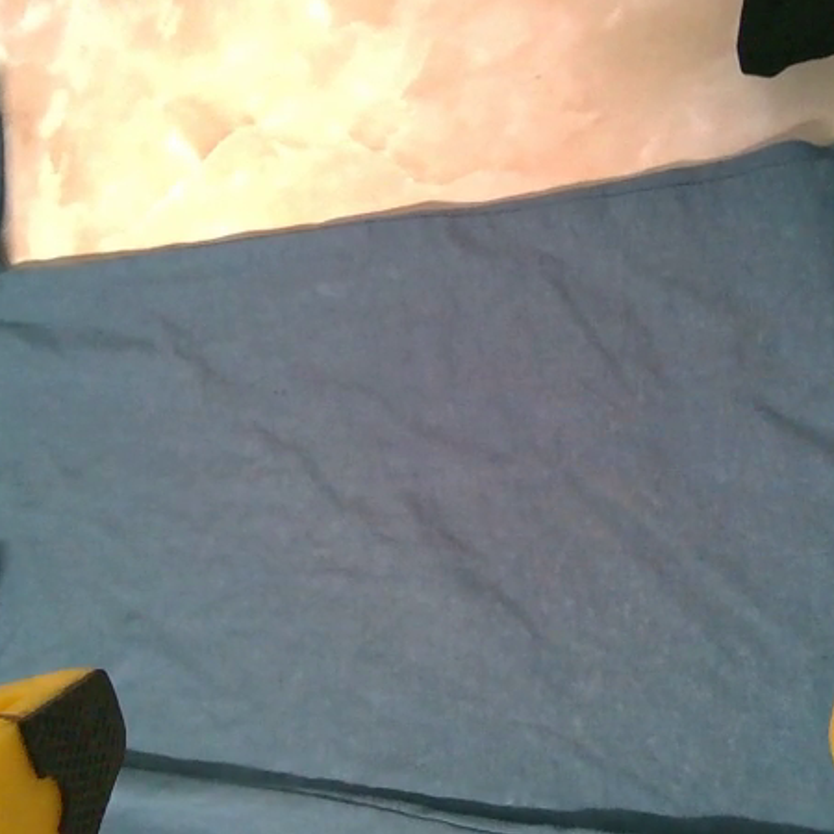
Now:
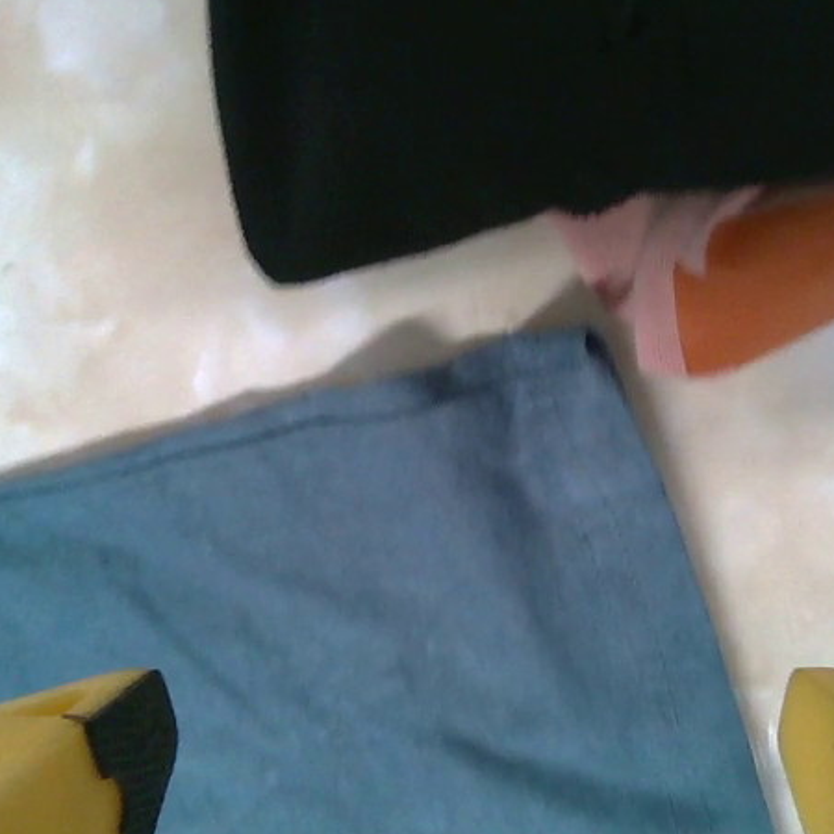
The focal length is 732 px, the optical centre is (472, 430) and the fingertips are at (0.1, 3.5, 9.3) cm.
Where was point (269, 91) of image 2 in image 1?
out of view
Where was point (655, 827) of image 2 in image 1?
out of view
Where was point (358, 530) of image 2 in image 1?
[731, 250]
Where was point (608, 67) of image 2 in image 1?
out of view
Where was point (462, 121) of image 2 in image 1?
out of view
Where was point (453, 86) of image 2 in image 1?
out of view
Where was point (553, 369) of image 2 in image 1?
out of view
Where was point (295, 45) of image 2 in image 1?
out of view
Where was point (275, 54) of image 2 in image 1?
out of view
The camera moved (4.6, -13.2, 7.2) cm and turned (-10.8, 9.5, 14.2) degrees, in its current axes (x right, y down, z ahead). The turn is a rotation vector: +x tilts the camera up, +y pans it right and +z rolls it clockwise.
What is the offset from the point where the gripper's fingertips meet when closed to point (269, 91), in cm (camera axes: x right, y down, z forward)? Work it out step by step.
In image 1: out of view, so can't triangulate
Depth: about 10.4 cm
Right of the camera = (x - centre x) * depth / focal length = (269 - 472) * 10.4 / 732 = -2.9 cm
Down from the camera = (y - centre y) * depth / focal length = (91 - 430) * 10.4 / 732 = -4.8 cm
From the fingertips = (right, down, depth) - fingertips = (-2.9, -4.8, 10.4) - (0.1, 3.5, 9.3) = (-3.0, -8.3, 1.1) cm
Would closing now pinch that exact spot? no
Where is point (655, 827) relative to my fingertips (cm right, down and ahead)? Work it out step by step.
In image 1: out of view, so can't triangulate
Depth: about 14.7 cm
Right of the camera = (x - centre x) * depth / focal length = (655 - 472) * 14.7 / 732 = 3.7 cm
Down from the camera = (y - centre y) * depth / focal length = (827 - 430) * 14.7 / 732 = 8.0 cm
From the fingertips = (right, down, depth) - fingertips = (3.7, 8.0, 14.7) - (0.1, 3.5, 9.3) = (3.6, 4.5, 5.4) cm
Would closing now pinch that exact spot? no
